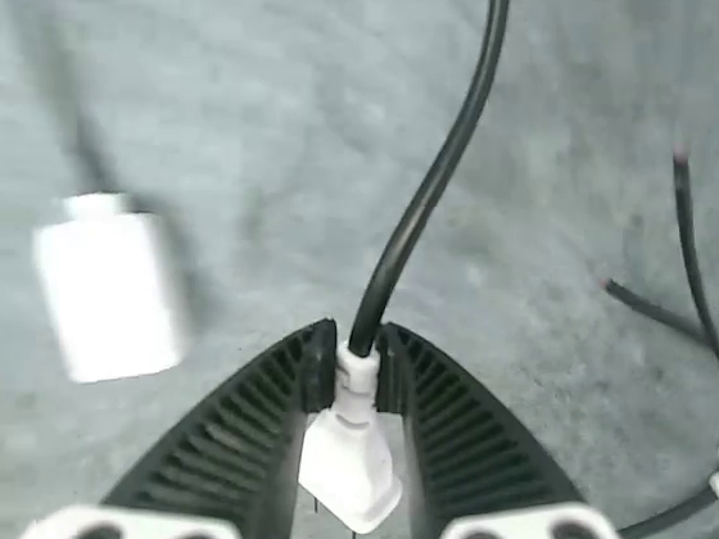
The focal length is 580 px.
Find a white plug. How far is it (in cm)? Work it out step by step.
Pixel: (112, 299)
Edges: (85, 195), (131, 377)
Apparent size = sqrt((131 - 85)^2 + (377 - 195)^2) = 188 px
Real size: about 6.1 cm
Distance from the camera = focal length * real size / apparent size = 580 * 6.1 / 188 = 18.8 cm
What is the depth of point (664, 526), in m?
0.218
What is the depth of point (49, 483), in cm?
20.8
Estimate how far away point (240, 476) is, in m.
0.085
